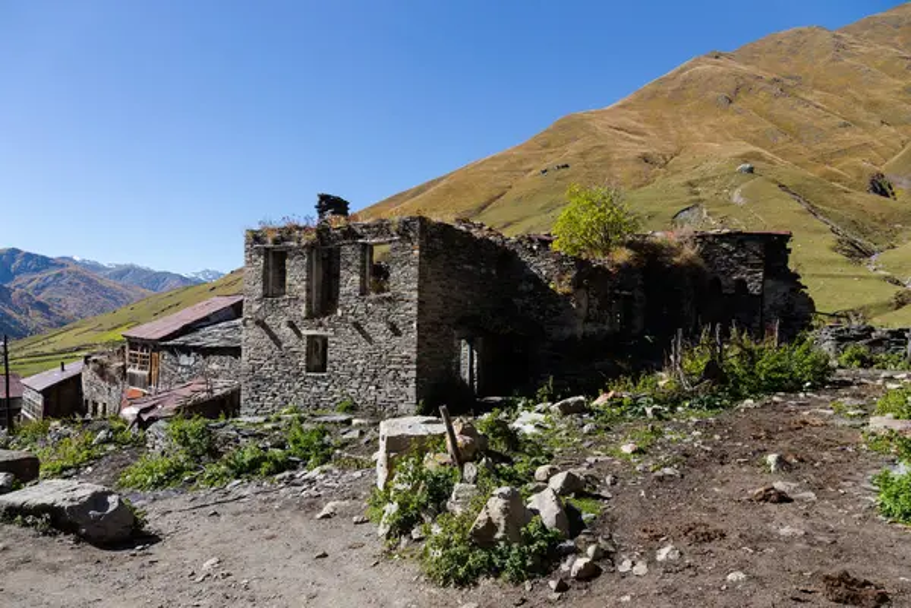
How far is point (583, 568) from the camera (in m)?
6.477
